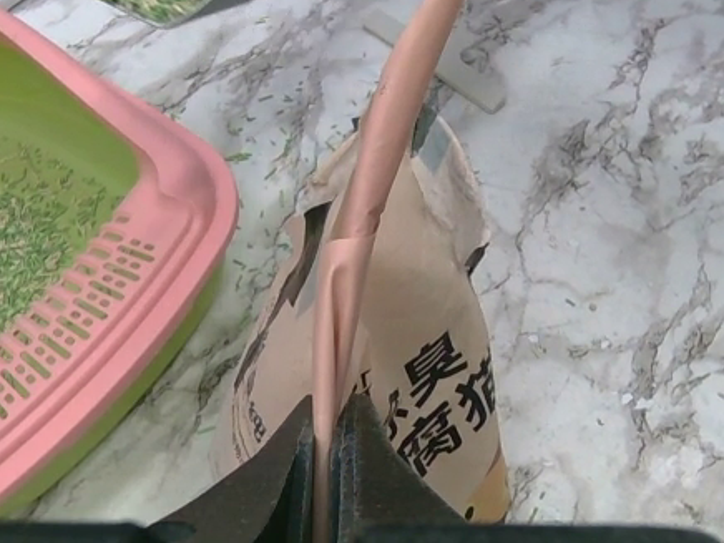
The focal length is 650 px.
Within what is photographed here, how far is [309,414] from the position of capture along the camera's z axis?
12.6 centimetres

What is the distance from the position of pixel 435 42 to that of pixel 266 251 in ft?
1.130

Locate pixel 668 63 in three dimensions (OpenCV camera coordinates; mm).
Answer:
(253, -171, 550)

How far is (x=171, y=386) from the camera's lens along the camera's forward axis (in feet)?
1.349

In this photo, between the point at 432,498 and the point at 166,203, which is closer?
the point at 432,498

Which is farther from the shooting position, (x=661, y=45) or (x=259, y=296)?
(x=661, y=45)

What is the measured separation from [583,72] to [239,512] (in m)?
0.545

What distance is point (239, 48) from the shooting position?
22.76 inches

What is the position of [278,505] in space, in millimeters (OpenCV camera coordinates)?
(-11, 30, 82)

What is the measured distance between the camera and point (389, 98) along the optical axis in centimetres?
12.9

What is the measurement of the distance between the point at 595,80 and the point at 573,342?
24.2 centimetres

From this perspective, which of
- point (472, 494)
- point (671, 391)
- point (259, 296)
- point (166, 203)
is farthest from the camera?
point (259, 296)

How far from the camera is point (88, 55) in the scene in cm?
58.2

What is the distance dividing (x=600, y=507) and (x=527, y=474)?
0.146 feet

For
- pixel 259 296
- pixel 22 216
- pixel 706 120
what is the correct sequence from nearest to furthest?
pixel 259 296 → pixel 22 216 → pixel 706 120

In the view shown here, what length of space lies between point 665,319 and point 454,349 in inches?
10.75

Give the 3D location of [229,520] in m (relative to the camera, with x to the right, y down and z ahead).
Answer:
(-0.016, 0.030, 0.076)

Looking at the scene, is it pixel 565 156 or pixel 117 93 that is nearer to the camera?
pixel 117 93

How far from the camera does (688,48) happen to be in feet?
1.833

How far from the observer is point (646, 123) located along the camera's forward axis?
516mm

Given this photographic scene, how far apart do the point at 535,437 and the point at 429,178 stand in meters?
0.243

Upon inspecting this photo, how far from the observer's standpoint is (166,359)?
1.301 ft

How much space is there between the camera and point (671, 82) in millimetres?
539
